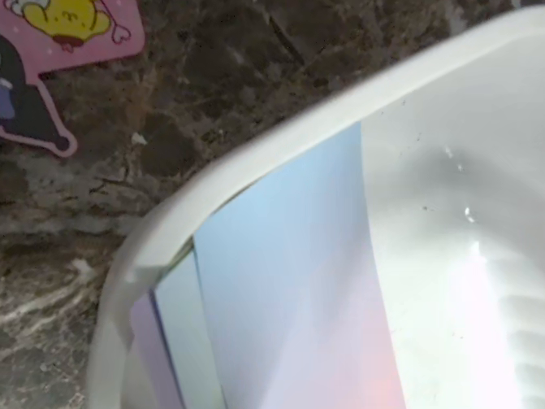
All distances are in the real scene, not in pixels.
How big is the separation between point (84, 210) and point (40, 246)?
1.5 centimetres

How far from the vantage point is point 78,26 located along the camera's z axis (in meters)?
0.148

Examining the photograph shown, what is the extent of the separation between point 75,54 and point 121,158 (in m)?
0.027

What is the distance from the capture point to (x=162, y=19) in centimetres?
15.7

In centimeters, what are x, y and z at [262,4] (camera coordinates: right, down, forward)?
(-0.3, -5.4, 17.0)

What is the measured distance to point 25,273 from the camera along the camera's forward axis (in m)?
0.144

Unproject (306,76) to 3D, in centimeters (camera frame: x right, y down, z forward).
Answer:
(1.0, -3.6, 17.8)

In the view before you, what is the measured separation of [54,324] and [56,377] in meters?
0.014

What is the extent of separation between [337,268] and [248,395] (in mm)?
48

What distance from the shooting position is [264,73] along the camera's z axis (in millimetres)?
171

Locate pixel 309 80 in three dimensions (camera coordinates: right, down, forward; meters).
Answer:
(0.011, -0.035, 0.178)

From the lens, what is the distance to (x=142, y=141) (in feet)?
0.512

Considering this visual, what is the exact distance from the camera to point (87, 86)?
149 millimetres

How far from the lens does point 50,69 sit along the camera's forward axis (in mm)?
146

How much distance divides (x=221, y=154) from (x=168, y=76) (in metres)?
0.025

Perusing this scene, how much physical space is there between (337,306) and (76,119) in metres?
0.095

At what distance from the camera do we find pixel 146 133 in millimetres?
156

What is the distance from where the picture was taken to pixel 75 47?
0.483 ft
